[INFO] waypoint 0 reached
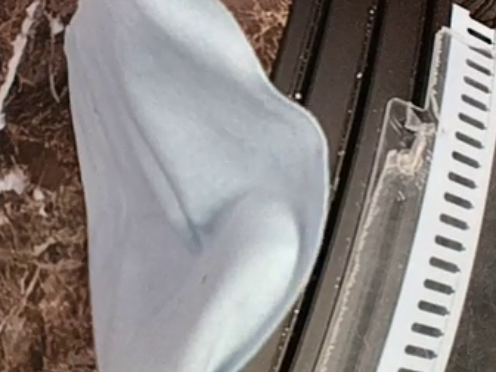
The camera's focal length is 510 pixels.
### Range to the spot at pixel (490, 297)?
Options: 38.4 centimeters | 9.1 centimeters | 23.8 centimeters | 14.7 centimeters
23.8 centimeters

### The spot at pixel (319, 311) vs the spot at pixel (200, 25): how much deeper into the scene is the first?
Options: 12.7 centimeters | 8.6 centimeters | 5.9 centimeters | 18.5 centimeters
12.7 centimeters

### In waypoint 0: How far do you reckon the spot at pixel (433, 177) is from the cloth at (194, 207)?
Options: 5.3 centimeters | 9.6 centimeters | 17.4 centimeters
17.4 centimeters

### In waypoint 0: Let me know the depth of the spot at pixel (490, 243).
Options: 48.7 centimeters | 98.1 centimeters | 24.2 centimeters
24.2 centimeters

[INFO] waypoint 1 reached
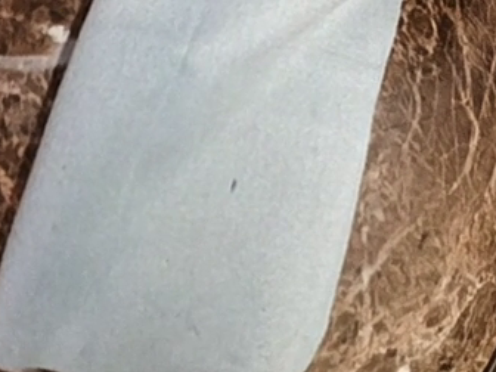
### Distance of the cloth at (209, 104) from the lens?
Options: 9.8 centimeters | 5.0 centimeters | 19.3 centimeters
9.8 centimeters

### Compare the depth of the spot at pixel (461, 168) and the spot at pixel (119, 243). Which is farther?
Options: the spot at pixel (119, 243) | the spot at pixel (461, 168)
the spot at pixel (461, 168)

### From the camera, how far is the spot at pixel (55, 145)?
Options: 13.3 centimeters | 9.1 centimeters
9.1 centimeters

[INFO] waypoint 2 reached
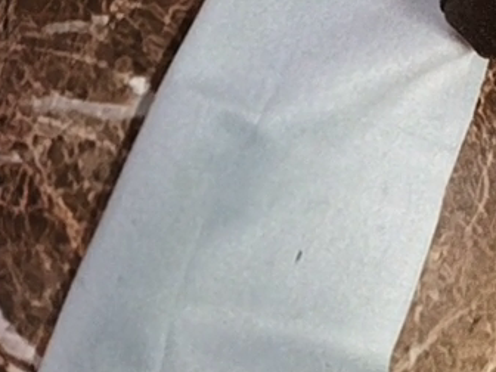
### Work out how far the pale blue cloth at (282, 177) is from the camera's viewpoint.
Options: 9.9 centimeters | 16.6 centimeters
9.9 centimeters

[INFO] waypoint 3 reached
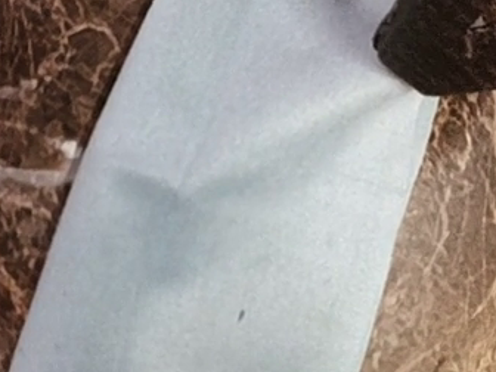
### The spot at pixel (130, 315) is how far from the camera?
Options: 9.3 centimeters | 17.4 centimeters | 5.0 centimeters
9.3 centimeters

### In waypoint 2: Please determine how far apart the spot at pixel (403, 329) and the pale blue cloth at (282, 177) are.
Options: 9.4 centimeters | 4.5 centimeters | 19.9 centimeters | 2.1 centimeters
4.5 centimeters

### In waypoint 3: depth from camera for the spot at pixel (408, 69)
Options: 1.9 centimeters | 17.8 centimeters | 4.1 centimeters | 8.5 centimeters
8.5 centimeters

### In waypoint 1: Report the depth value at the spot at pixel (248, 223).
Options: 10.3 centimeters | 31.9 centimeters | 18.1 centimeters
10.3 centimeters

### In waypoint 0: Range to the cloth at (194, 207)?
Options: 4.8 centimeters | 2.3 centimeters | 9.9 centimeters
9.9 centimeters

